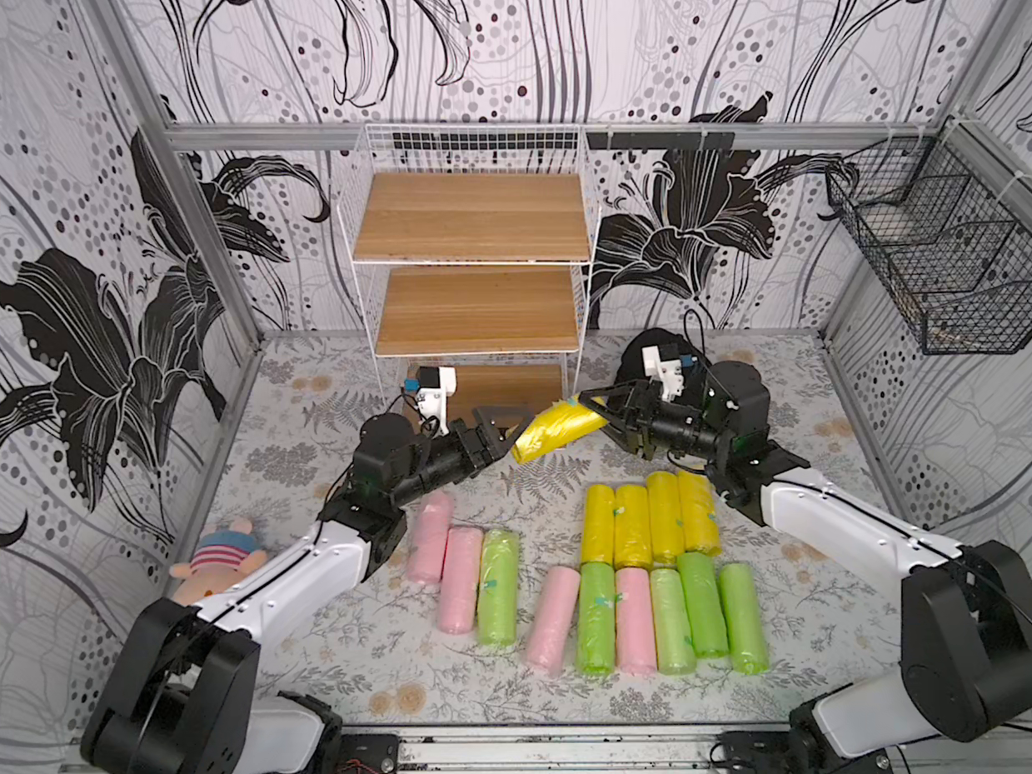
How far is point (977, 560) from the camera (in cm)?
47.9
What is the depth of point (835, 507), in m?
0.56
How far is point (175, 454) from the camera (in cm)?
100.5
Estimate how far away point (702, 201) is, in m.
1.06
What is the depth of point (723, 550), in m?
0.93
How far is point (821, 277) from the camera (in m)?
1.18
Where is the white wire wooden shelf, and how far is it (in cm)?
(469, 247), 75.8 cm
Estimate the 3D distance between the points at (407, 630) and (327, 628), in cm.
11.4
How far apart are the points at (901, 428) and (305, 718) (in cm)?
103.3
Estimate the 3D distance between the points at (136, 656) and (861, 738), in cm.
64.9
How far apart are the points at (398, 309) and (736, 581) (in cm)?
64.5
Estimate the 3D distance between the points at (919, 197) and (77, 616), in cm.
136.8
